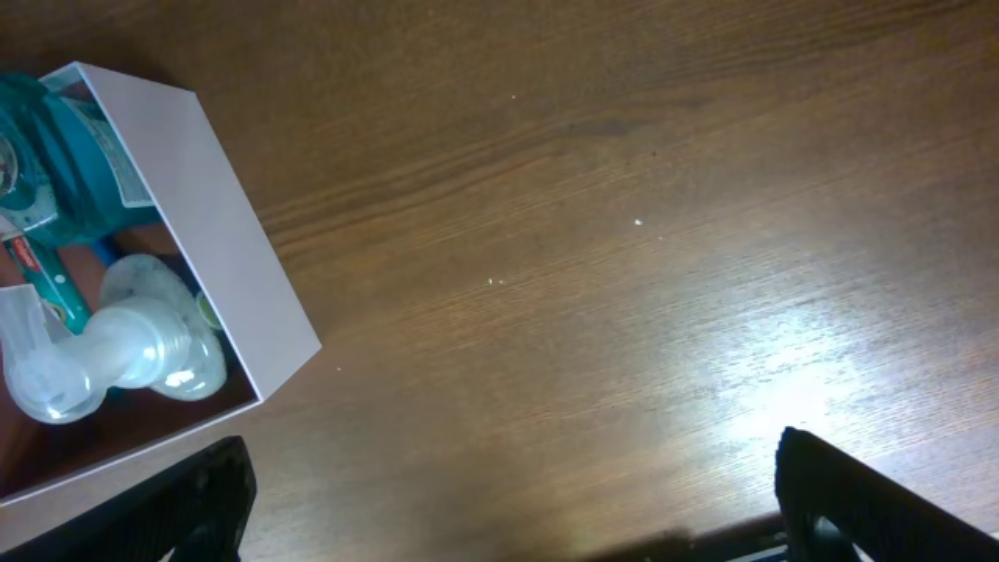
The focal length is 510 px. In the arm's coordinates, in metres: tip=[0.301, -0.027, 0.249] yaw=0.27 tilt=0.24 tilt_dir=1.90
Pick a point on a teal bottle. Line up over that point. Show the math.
Teal bottle: pixel (74, 195)
Going straight down, the gripper lands at: (502, 258)
Error right in the image ≈ -0.194 m
Error up in the image ≈ 0.045 m
Image right, in the arm's axes = (cos(yaw), sin(yaw)) = (cos(0.27), sin(0.27)) = (0.964, 0.267)
Image up, in the arm's axes = (-sin(yaw), cos(yaw)) = (-0.267, 0.964)
Move = error right × image right + error up × image up = -0.194 × (0.964, 0.267) + 0.045 × (-0.267, 0.964) = (-0.199, -0.008) m
Goal = tip + move = (0.301, -0.027) + (-0.199, -0.008) = (0.102, -0.035) m
Distance to move = √((-0.199)² + (-0.008)²) = 0.199 m
Lined up before moving (within 0.02 m)? 0.199 ≥ 0.02, so no
